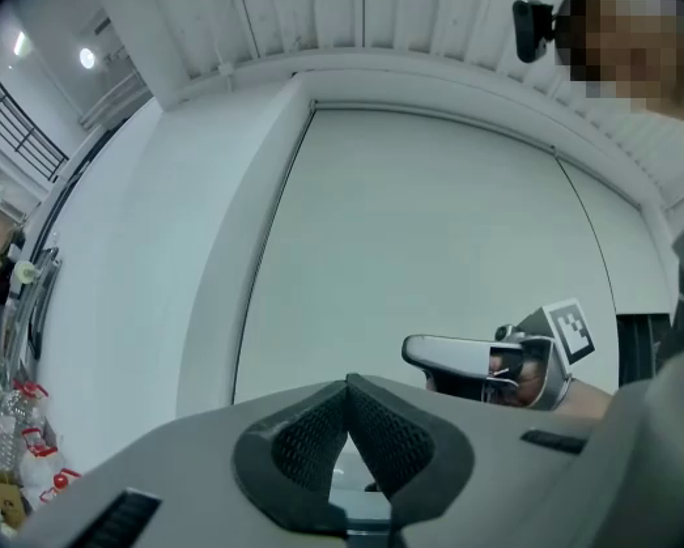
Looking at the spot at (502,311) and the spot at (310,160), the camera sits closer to the spot at (502,311).
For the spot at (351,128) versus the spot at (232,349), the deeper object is the spot at (351,128).
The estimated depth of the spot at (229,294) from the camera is 521 millimeters.
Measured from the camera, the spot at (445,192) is 701 millimeters away.
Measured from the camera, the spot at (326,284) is 592 millimeters away.
